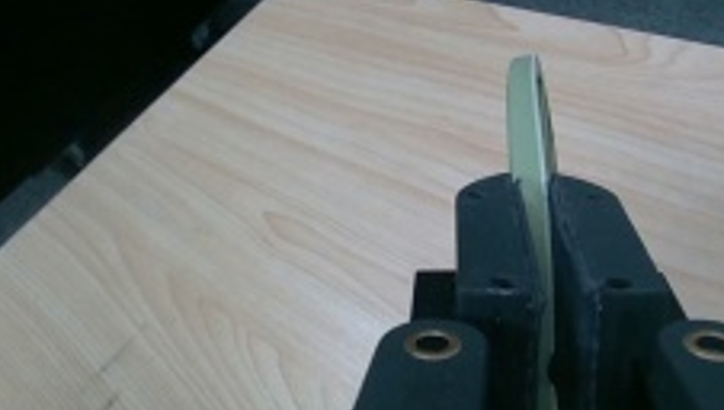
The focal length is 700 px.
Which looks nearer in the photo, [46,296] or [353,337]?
[353,337]

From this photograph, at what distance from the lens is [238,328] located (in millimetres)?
340

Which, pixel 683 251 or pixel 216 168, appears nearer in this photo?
pixel 683 251

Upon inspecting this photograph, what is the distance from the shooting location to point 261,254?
0.363m

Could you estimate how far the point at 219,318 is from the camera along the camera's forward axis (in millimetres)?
349

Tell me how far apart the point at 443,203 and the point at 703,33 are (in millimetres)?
964

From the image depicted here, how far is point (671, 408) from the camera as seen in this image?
64 millimetres

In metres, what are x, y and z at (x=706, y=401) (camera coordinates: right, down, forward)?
(0.031, 0.018, 0.058)

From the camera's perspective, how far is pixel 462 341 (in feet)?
0.239

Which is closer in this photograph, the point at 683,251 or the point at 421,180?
the point at 683,251

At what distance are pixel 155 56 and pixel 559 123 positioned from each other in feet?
3.151

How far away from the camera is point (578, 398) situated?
7.8 centimetres

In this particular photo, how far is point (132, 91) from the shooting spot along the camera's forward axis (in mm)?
1164

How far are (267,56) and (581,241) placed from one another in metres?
0.413

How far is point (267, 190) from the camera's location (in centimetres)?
39.1

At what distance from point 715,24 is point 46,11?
102.9cm

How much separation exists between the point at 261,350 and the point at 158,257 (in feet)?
0.328

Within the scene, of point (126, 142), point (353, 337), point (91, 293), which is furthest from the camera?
point (126, 142)

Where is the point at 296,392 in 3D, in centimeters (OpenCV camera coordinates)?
(-2.6, 7.9, 30.5)

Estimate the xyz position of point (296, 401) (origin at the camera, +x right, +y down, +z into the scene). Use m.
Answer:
(-0.026, 0.083, 0.302)

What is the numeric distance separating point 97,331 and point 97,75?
824 mm

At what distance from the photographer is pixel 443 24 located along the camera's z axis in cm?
41.9

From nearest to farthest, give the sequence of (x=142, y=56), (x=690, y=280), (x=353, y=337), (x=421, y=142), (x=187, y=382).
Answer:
(x=690, y=280)
(x=353, y=337)
(x=187, y=382)
(x=421, y=142)
(x=142, y=56)
